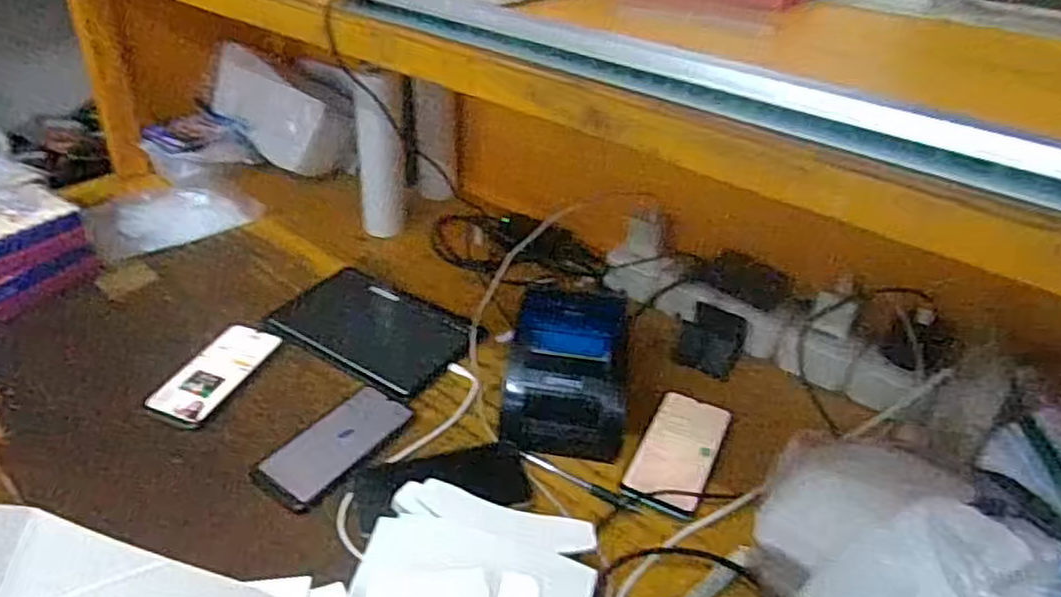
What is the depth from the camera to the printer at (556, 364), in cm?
76.4
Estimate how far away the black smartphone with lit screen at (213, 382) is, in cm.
83.4
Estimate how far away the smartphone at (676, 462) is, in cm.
73.2
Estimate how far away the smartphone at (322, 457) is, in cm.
74.0
